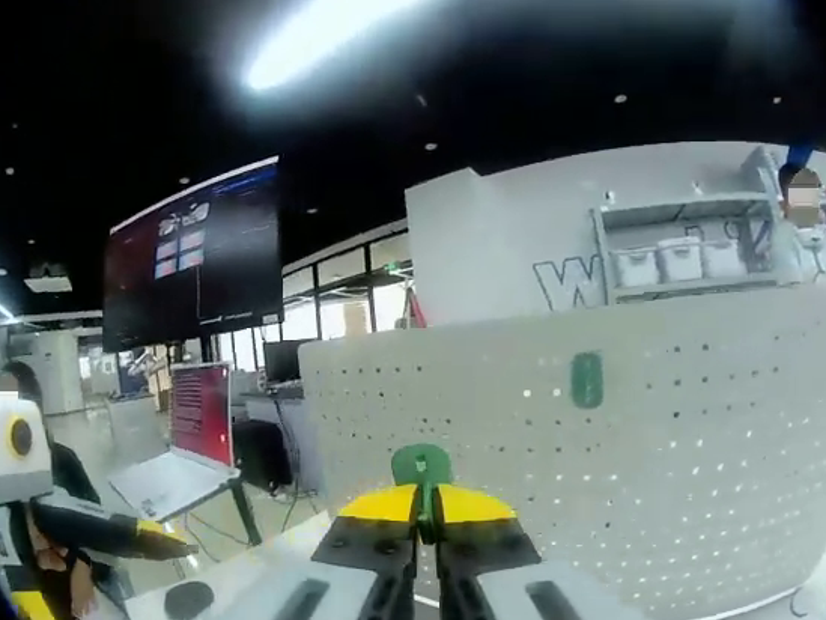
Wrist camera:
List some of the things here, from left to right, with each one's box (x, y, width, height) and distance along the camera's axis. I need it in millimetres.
large black display screen: [104, 158, 177, 194], 533 mm
black computer monitor: [263, 339, 51, 45], 2604 mm
white storage bin: [612, 247, 48, 40], 1657 mm
white storage bin: [657, 236, 46, 47], 1466 mm

